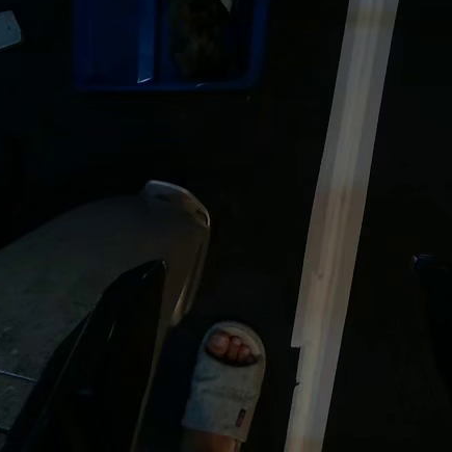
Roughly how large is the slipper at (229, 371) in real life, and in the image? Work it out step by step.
True size ≈ 14.8 cm
Edges: (214, 433), (241, 324)
Size in the image = √((241 − 214)² + (433 − 324)²) = 112 px
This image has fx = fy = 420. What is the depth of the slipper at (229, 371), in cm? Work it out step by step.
Depth = focal length × true size / size in the image = 420 × 14.8 / 112 = 55.5 cm
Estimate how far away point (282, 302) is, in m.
0.592
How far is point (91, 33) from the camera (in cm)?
53.1
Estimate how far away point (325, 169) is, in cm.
57.2
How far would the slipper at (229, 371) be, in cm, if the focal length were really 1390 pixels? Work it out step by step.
Depth = focal length × true size / size in the image = 1390 × 14.8 / 112 = 183.7 cm
